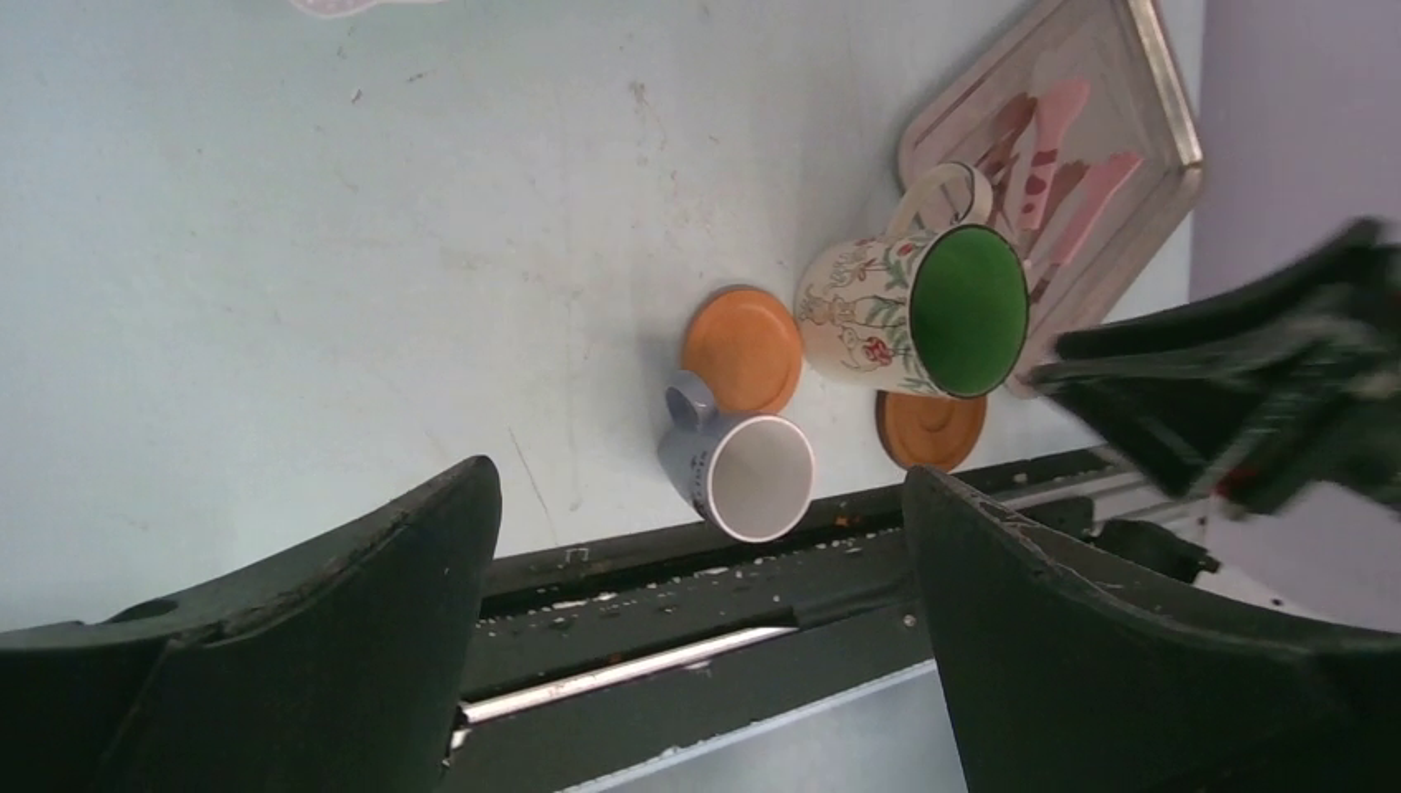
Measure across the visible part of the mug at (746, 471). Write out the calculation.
Real size: about 9.3 cm
Endpoints: (667, 432), (808, 502)
Apparent size = sqrt((808 - 667)^2 + (502 - 432)^2) = 157 px
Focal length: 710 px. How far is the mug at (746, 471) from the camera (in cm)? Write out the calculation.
Depth = focal length * real size / apparent size = 710 * 9.3 / 157 = 42.1 cm
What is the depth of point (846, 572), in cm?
53.1
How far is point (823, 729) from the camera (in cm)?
53.4
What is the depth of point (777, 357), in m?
0.477
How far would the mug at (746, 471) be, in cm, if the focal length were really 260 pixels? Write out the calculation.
Depth = focal length * real size / apparent size = 260 * 9.3 / 157 = 15.4 cm
